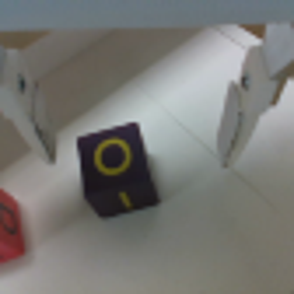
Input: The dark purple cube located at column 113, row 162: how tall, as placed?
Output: About 36 mm
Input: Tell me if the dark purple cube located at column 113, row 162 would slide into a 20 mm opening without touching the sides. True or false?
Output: False
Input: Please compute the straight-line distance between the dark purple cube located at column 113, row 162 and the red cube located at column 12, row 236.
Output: About 68 mm
